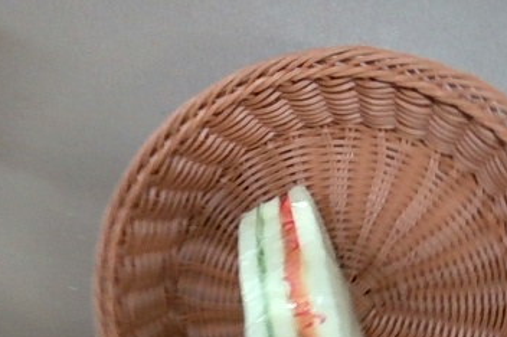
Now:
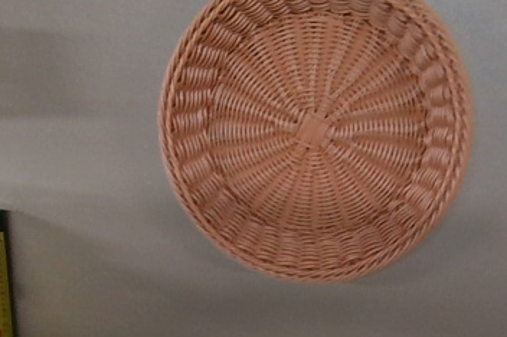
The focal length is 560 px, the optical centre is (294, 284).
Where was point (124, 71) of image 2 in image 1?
[83, 120]
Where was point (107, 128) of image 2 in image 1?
[32, 192]
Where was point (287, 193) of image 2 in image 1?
out of view
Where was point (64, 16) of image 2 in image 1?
[15, 10]
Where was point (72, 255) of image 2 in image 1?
out of view
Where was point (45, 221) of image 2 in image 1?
out of view
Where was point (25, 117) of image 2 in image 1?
out of view
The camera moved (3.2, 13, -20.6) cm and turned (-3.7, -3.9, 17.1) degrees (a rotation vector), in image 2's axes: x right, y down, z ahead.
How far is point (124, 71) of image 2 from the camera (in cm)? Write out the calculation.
In image 1: (83, 120)
Lens distortion: small
Without the rotation = (83, 120) rotated by (3.7, 3.9, -17.1) degrees = (78, 149)
Parallax in y = 149 − 71 = 78 px
Pixels from centre = 149 − 284 = -135 px
Depth = (focal length × move down − pixels from centre × move ahead) ÷ parallax = (560 × 13 − (-135) × (-20.6)) ÷ 78 = (7280 − 2781) ÷ 78 = 4499 ÷ 78 = 57.7 cm
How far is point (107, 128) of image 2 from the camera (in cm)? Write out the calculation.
In image 1: (32, 192)
Lens distortion: small
Without the rotation = (32, 192) rotated by (3.7, 3.9, -17.1) degrees = (55, 233)
Parallax in y = 233 − 128 = 105 px
Pixels from centre = 233 − 284 = -51 px
Depth = (focal length × move down − pixels from centre × move ahead) ÷ parallax = (560 × 13 − (-51) × (-20.6)) ÷ 105 = (7280 − 1050.6) ÷ 105 = 6229.4 ÷ 105 = 59.3 cm
